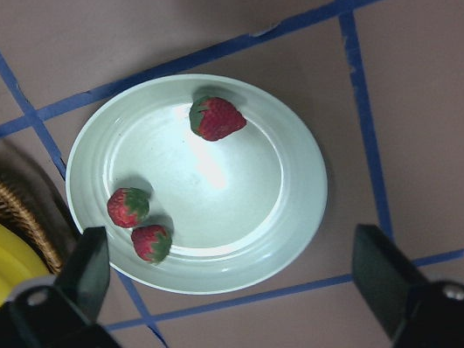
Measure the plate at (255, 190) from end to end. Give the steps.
Actual size ≈ 19.6 cm
Opposite edges: (65, 184), (327, 184)
Size in pixels = 327 - 65 = 262 px
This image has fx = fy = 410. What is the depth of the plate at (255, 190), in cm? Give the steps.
Depth = focal length * actual size / size in pixels = 410 * 19.6 / 262 = 30.7 cm
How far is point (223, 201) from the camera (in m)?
0.332
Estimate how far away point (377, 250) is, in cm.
12.4
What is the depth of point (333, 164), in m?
0.320
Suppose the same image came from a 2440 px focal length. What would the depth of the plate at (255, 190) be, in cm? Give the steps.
Depth = focal length * actual size / size in pixels = 2440 * 19.6 / 262 = 182.5 cm
